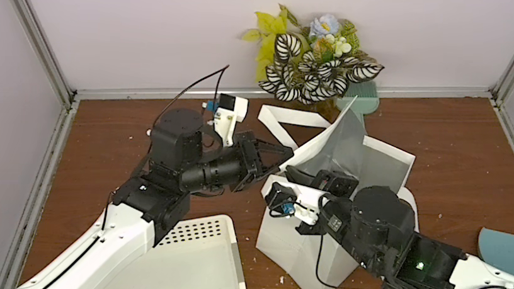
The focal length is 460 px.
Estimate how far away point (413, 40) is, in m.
1.129
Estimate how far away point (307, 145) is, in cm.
74.5
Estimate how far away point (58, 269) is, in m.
0.479
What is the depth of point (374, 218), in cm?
52.7
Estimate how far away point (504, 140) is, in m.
1.140
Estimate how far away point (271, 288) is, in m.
0.900
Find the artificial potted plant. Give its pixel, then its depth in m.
(315, 63), 0.947 m
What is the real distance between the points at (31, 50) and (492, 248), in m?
1.138
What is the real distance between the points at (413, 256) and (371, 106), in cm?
67.2
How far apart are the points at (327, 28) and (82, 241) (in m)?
0.683
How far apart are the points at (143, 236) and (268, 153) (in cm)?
24.6
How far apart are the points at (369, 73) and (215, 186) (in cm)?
46.0
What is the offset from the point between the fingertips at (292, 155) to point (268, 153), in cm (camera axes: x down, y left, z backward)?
-0.3, 3.8, 0.6
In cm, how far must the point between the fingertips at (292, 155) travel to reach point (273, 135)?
5.3
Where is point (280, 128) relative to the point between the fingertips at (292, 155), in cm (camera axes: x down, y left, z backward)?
-4.2, 1.7, -4.5
